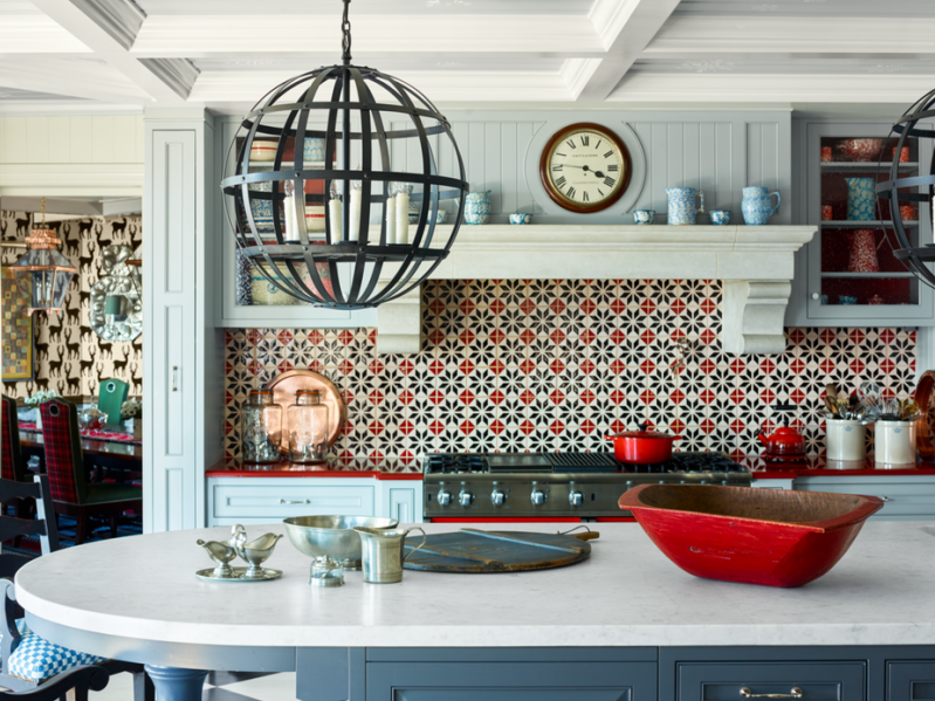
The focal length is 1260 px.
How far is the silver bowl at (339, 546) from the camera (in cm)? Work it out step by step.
Edge pixels: (283, 524), (395, 524)
Actual size ≈ 25.8 cm
Size in pixels = 395 − 283 = 112 px
Depth = focal length × actual size ÷ size in pixels = 1260 × 25.8 ÷ 112 = 290.2 cm
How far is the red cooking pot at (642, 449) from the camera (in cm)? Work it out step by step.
Edge pixels: (606, 436), (676, 438)
Actual size ≈ 31.0 cm
Size in pixels = √((676 − 606)² + (438 − 436)²) = 70 px
Depth = focal length × actual size ÷ size in pixels = 1260 × 31.0 ÷ 70 = 558.0 cm
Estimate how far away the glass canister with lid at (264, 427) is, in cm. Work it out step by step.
Edge pixels: (261, 389), (261, 463)
Actual size ≈ 35.2 cm
Size in pixels = 463 − 389 = 74 px
Depth = focal length × actual size ÷ size in pixels = 1260 × 35.2 ÷ 74 = 599.4 cm
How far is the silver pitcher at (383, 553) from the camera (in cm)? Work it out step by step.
Edge pixels: (354, 529), (421, 529)
Actual size ≈ 14.9 cm
Size in pixels = 421 − 354 = 67 px
Depth = focal length × actual size ÷ size in pixels = 1260 × 14.9 ÷ 67 = 280.2 cm
